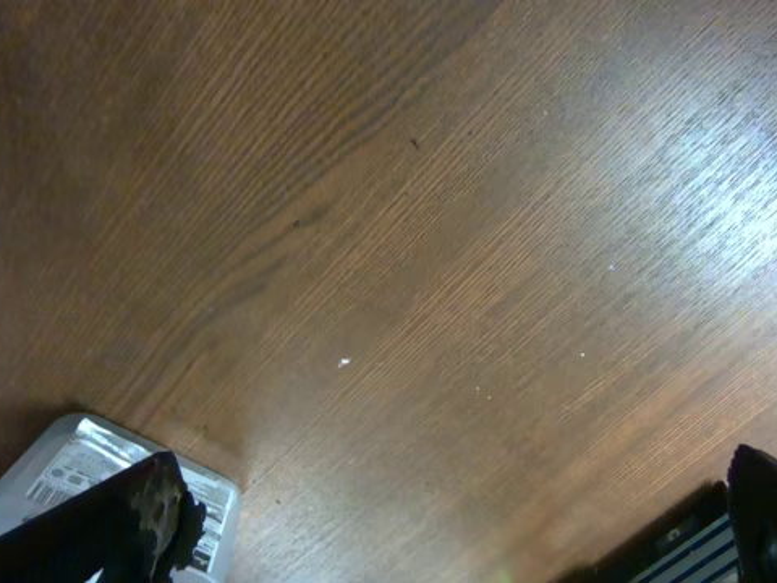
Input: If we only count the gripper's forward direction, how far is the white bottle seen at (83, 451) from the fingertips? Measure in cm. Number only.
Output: 13.4
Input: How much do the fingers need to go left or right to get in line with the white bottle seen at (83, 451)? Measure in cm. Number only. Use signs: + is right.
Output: -18.1
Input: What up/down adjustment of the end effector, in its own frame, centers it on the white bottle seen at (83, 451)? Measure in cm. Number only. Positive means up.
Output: -11.4
